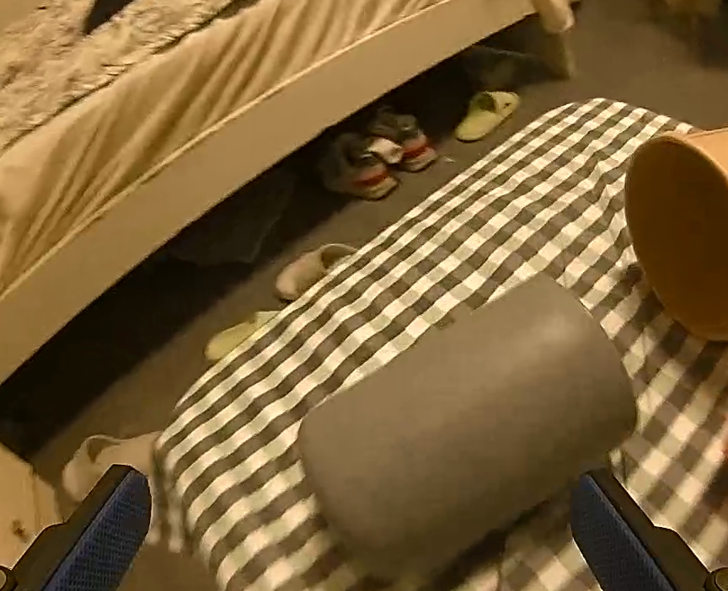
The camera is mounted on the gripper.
* **the spot at pixel (494,365) distance from viewpoint (cm):** 14.5
* **the spot at pixel (411,520) distance from lens (cm):** 13.9
* **the spot at pixel (19,584) camera range (cm):** 5.9
* **the spot at pixel (363,82) distance from lens (cm):** 105.3
* **deeper object, the spot at pixel (469,111) vs the spot at pixel (436,57):** spot at pixel (469,111)
* **3D distance between the spot at pixel (411,520) and the spot at pixel (363,82) (cm):** 105.4
* **spatial distance the spot at pixel (494,365) to the spot at pixel (19,584) (cm):** 12.9
* **the spot at pixel (464,186) range from camera (cm):** 32.0
